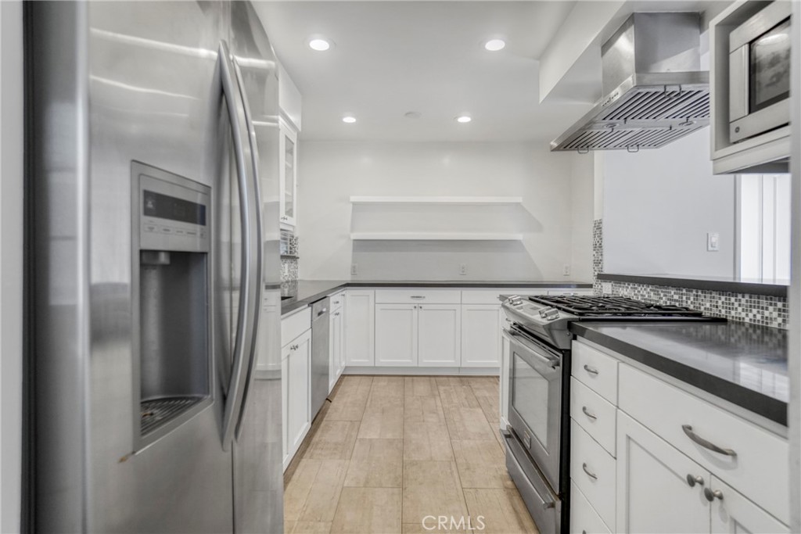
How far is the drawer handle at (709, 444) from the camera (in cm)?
86.7
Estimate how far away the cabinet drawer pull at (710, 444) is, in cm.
86.7
